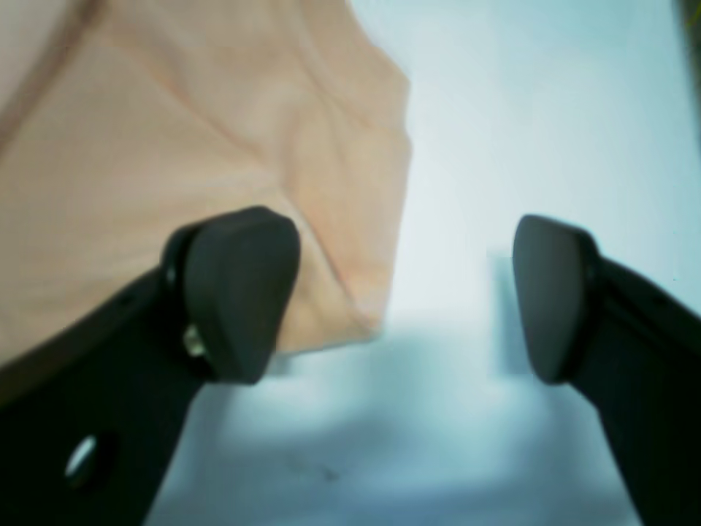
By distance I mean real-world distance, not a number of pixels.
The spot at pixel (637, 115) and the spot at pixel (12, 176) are 24.1 centimeters apart.
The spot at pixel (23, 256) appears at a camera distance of 14.8 centimeters.
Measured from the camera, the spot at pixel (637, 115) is 15.8 centimeters away.
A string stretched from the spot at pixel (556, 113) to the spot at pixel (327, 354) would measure 13.4 centimeters.
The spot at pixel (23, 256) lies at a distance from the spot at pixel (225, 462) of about 9.9 centimeters.
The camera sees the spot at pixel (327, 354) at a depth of 14.9 centimeters.
